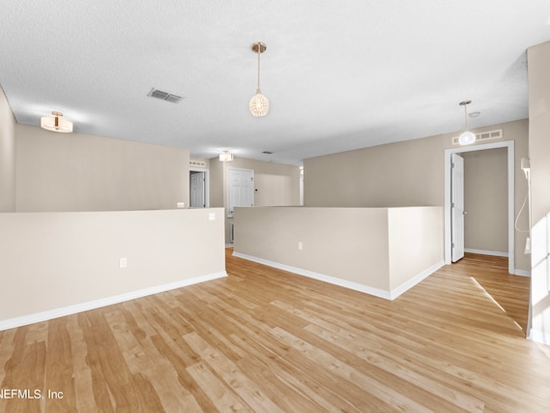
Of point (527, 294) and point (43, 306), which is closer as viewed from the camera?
point (43, 306)

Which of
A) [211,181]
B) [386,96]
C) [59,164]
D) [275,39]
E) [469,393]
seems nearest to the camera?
[469,393]

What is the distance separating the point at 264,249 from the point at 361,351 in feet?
9.81

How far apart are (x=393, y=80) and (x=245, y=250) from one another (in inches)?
156

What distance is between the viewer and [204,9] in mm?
1659

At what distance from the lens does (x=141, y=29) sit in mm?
1832

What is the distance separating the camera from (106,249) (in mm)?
2939

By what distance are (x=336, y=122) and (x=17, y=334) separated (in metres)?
4.62

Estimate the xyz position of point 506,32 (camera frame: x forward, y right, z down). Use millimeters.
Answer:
(1994, 1774, -1336)

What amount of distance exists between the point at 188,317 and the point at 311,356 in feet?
4.44

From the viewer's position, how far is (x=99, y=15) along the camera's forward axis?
168cm

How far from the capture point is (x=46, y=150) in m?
4.08

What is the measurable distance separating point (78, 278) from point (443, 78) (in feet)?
14.9

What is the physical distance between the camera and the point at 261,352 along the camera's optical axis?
1.99 metres

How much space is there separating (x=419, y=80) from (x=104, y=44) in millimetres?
3024

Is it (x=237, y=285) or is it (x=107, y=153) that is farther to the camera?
(x=107, y=153)

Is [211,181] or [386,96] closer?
[386,96]

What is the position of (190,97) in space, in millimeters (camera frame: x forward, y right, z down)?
(3022, -1037, -1335)

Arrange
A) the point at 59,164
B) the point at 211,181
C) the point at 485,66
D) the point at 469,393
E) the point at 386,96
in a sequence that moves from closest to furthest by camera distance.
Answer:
the point at 469,393
the point at 485,66
the point at 386,96
the point at 59,164
the point at 211,181

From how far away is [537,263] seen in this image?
2.24m

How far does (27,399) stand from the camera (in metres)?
1.47

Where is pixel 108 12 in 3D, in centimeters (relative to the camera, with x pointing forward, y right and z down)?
(165, -113, -131)

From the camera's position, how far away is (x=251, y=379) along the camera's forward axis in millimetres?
1687
